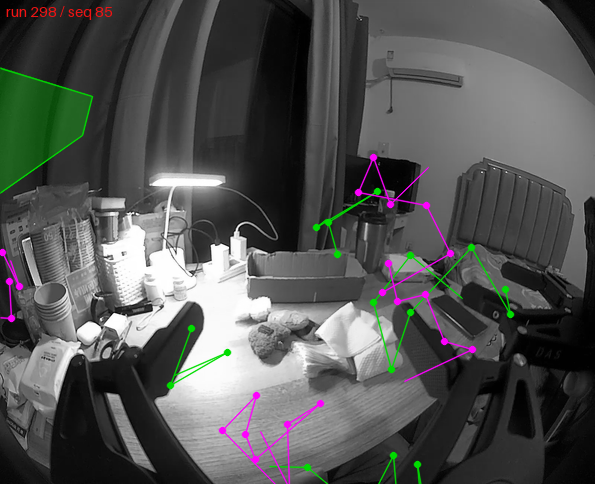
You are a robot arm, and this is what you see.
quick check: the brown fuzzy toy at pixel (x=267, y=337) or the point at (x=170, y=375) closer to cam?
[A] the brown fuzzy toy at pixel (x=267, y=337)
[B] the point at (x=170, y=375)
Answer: B
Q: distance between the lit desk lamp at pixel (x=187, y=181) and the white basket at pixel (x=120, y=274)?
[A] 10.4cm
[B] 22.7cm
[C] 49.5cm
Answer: B
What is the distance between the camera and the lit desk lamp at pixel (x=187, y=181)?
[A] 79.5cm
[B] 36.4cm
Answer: B
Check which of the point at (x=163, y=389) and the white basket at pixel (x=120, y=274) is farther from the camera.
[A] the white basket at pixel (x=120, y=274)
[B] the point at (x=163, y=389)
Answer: A
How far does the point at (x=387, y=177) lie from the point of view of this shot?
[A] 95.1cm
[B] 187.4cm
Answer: B
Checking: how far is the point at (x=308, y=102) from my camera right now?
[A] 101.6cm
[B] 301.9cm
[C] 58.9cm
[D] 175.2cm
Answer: A
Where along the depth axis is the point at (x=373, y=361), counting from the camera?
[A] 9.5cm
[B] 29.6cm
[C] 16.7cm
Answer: B
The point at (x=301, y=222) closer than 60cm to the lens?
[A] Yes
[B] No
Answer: B
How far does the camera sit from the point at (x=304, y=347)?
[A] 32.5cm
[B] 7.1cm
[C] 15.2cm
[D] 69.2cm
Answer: A
